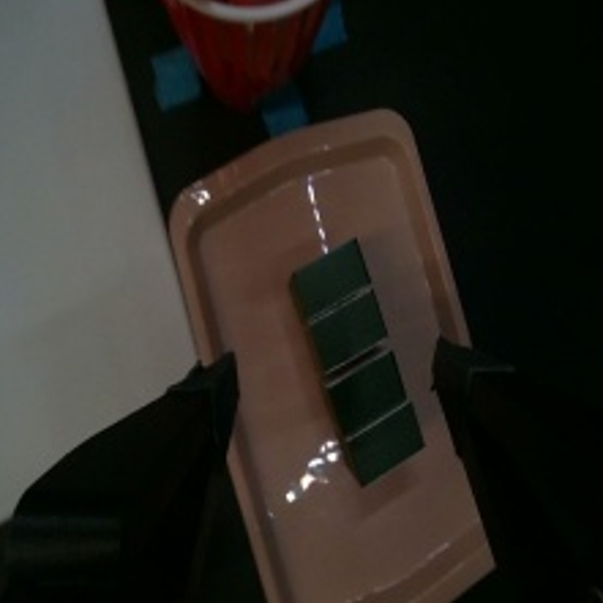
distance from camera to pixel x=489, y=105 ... 0.280 metres
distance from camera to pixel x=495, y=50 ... 0.283 metres
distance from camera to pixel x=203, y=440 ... 0.113 metres
